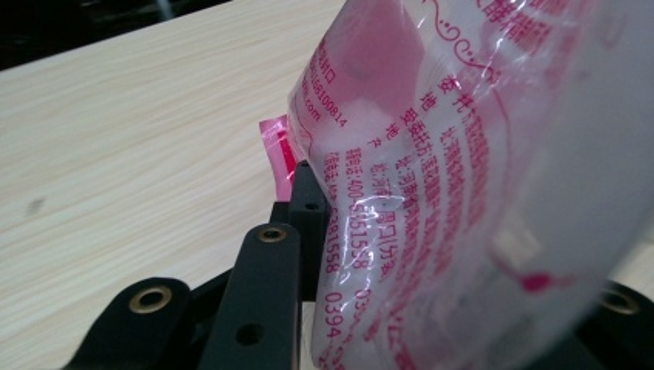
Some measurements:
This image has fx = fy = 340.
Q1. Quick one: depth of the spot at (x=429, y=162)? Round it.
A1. about 0.08 m

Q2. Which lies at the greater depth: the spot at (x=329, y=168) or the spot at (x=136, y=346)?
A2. the spot at (x=329, y=168)

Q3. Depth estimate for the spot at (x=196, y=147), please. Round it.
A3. about 0.26 m

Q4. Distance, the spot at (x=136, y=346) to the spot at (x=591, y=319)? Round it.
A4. about 0.07 m

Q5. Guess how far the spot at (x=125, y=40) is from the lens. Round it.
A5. about 0.37 m

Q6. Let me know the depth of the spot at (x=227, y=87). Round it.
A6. about 0.31 m

